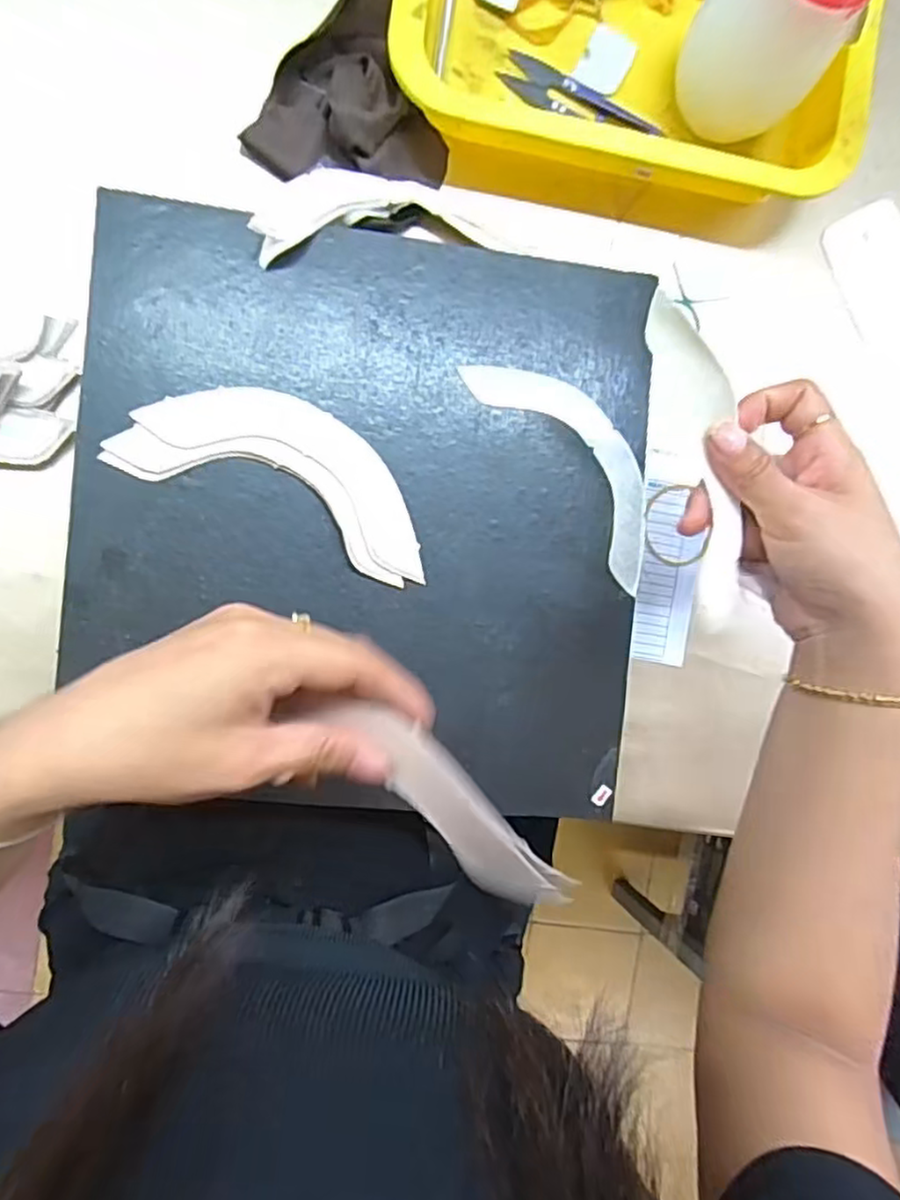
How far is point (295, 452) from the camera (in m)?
0.353
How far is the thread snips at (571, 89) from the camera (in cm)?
38.2
